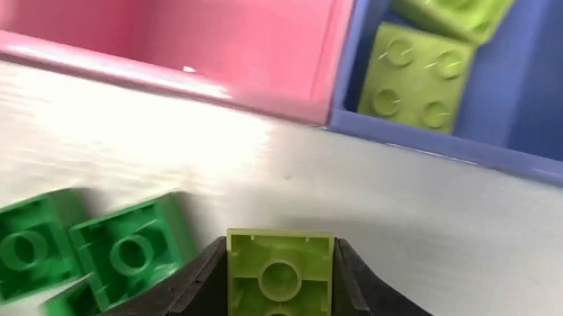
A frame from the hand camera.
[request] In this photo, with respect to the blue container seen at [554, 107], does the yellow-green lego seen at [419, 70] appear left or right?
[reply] left
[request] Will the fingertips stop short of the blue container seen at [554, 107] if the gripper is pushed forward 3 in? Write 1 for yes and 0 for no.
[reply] 0
